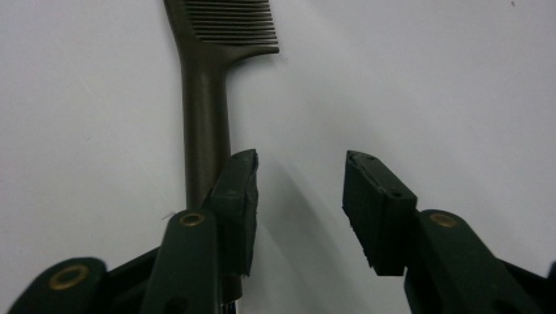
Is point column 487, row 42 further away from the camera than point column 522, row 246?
Yep.

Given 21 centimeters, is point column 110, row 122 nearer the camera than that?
Yep.

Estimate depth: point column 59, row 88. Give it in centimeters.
13

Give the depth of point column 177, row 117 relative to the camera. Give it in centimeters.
13

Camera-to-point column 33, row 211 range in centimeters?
12

